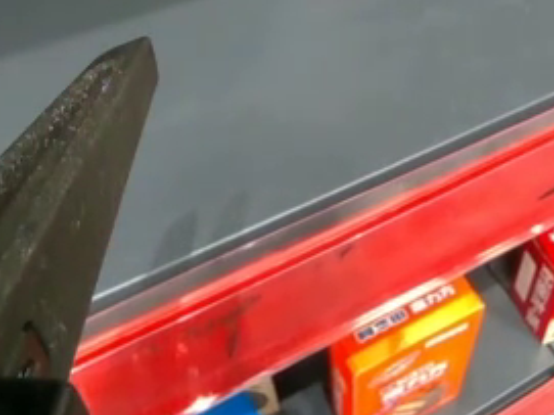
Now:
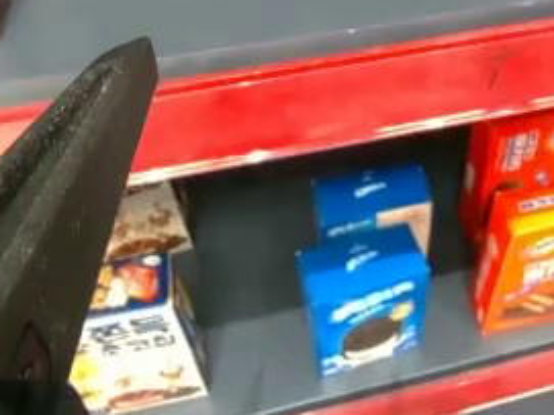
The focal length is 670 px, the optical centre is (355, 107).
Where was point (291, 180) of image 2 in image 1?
hidden
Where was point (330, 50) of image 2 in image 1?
out of view
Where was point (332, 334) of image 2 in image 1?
out of view
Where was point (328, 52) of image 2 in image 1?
out of view
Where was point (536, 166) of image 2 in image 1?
hidden
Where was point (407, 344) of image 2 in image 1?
out of view
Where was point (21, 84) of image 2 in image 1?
out of view
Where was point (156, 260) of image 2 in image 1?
out of view
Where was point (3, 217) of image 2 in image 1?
on the gripper
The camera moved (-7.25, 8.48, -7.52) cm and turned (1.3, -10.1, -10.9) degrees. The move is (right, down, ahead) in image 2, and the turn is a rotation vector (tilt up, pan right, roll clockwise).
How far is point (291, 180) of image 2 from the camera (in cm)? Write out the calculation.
In image 1: hidden, so can't triangulate
Estimated depth: about 67.0 cm
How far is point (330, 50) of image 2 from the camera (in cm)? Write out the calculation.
In image 1: out of view, so can't triangulate
Estimated depth: about 27.4 cm
